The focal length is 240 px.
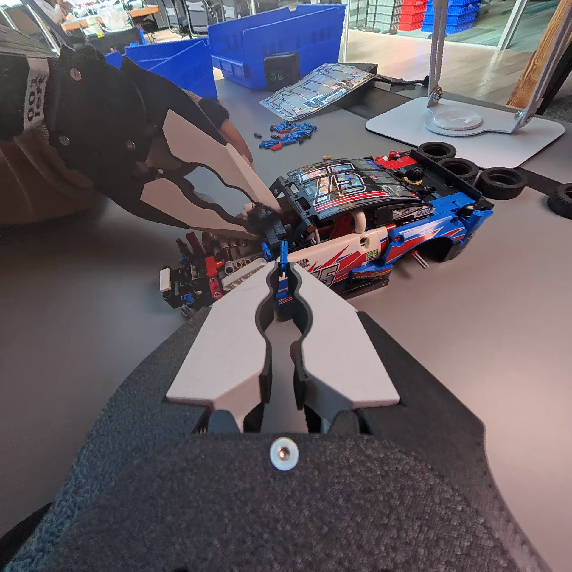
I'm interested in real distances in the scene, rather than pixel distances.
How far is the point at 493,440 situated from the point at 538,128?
424mm

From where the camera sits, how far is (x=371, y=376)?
2.74 inches

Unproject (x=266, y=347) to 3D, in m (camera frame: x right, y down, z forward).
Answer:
(-0.007, 0.020, 0.079)

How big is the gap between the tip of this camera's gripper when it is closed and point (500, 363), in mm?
159

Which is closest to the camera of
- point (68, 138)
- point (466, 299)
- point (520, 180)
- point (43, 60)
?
point (43, 60)

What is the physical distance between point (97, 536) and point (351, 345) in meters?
0.070

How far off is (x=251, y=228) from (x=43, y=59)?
148 millimetres

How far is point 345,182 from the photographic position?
0.183 metres

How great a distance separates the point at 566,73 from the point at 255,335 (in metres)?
2.203

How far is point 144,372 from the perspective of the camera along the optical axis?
0.070m

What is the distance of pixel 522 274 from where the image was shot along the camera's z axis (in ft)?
0.657

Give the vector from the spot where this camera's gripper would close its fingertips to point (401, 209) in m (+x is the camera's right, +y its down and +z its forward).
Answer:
(0.087, -0.043, 0.027)

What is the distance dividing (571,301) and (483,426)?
129 mm

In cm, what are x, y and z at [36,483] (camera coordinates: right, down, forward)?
(-15.7, 12.4, 15.1)

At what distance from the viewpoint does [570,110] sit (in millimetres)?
1720

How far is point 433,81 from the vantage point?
14.75 inches

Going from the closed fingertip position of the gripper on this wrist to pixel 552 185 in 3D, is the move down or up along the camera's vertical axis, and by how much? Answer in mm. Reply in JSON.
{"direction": "up", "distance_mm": 95}

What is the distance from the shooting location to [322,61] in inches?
24.50

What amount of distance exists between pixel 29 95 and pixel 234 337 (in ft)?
0.568

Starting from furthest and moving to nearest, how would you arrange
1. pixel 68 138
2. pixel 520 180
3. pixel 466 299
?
pixel 520 180, pixel 466 299, pixel 68 138

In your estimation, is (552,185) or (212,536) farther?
(552,185)

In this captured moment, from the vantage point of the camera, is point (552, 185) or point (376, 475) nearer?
point (376, 475)

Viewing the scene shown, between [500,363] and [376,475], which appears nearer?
[376,475]

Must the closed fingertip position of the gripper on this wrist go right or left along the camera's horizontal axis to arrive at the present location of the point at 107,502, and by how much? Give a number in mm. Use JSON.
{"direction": "left", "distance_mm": 32}

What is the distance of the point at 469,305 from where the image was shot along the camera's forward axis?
0.189 metres

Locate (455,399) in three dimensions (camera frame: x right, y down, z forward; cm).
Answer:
(4.6, 3.1, 6.5)

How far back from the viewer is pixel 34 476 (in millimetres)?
153
